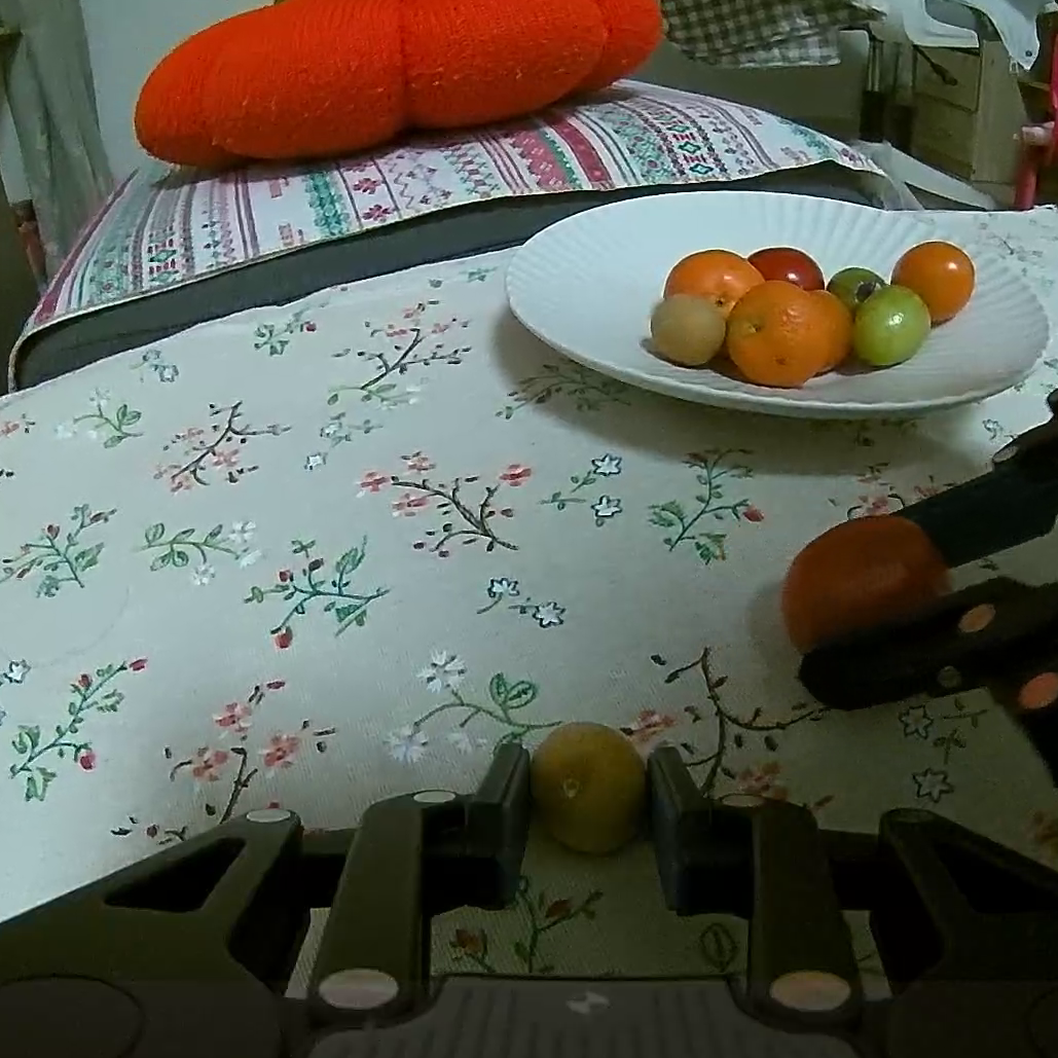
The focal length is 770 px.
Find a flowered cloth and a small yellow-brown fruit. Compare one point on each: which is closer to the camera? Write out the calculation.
Flowered cloth: at (249, 525), depth ≈ 23.3 cm
Small yellow-brown fruit: at (589, 801), depth ≈ 14.5 cm
Comparison: 14.5 < 23.3
Closer: small yellow-brown fruit
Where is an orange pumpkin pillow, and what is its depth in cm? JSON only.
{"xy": [402, 52], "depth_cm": 32.9}
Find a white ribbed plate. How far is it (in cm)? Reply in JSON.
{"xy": [578, 297], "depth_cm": 28.4}
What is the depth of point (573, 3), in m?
0.346
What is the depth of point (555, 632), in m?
0.196
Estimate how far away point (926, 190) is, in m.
1.282
